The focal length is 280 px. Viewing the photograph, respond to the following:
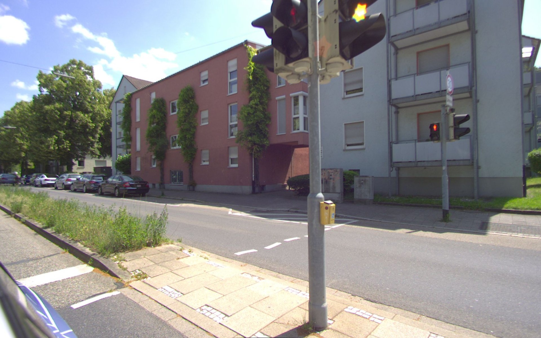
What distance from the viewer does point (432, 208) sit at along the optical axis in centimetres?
1046

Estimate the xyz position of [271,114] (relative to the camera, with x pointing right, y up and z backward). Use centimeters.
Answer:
(29, 315, -1713)

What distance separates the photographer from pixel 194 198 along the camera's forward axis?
55.5ft

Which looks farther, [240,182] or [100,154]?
[100,154]

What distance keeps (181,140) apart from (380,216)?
1544cm

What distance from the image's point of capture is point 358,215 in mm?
9843

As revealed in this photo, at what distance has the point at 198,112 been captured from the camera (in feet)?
67.4

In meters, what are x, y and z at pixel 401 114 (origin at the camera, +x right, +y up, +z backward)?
(6.43, 2.47, -13.39)

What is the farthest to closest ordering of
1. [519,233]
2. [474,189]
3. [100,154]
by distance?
[100,154], [474,189], [519,233]

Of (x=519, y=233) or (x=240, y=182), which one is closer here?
(x=519, y=233)

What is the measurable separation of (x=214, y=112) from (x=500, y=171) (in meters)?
15.6

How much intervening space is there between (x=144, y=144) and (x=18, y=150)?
108 feet

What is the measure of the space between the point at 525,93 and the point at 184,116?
18523 mm

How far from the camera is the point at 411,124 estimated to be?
43.0ft

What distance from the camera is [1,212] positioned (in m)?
10.9

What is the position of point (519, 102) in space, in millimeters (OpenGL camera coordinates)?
(9616, 2418, -10687)

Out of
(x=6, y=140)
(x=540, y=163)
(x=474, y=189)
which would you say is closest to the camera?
(x=474, y=189)

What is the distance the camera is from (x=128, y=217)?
9.82 meters

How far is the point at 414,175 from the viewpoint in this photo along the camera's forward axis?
1304 cm

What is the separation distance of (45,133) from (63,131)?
2.95m

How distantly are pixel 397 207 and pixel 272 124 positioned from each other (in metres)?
8.67

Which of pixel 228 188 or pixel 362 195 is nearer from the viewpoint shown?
pixel 362 195

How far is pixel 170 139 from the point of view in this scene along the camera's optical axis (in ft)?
76.1
